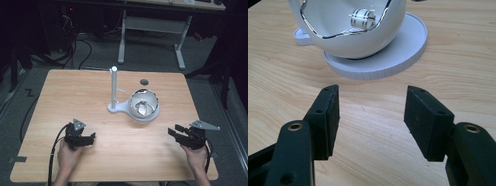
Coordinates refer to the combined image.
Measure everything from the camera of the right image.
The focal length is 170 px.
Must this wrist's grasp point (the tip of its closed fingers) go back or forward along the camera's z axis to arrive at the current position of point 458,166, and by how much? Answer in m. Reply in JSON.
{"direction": "back", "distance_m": 0.044}

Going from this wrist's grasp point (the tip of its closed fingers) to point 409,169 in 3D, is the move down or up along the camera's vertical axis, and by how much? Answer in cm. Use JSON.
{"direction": "down", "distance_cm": 6.4}

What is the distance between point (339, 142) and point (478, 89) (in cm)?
16.6

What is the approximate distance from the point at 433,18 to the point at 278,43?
0.313m

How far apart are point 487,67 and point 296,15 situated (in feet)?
1.017

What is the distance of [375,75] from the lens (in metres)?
0.227

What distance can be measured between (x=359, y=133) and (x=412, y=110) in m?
0.105

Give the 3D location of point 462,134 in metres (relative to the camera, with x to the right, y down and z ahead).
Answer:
(0.034, 0.016, 0.067)

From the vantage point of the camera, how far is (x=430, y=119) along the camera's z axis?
77mm

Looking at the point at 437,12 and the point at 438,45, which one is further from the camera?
the point at 437,12

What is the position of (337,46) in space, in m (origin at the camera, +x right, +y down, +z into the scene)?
(-0.042, -0.055, 0.199)

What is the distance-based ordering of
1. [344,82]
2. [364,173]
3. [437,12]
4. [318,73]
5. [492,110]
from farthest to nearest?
[437,12] > [318,73] > [344,82] > [492,110] > [364,173]

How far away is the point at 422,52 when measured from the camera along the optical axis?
24.7cm

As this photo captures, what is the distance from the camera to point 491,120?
175 mm

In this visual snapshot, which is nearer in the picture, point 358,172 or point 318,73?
point 358,172

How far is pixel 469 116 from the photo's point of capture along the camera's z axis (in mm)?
181

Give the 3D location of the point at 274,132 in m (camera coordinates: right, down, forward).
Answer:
(-0.124, 0.050, 0.205)

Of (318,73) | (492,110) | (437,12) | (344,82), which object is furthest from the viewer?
(437,12)

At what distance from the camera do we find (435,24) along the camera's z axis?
290mm

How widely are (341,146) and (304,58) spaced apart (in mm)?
189

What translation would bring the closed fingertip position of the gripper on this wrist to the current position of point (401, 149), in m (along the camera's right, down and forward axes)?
(0.029, 0.050, 0.056)

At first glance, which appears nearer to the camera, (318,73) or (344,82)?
(344,82)

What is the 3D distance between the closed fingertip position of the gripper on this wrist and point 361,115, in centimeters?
9.1

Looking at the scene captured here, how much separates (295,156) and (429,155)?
59mm

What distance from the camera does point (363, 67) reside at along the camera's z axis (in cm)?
23.1

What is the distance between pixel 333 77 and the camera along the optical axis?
25.0cm

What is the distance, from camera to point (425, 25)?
0.880 feet
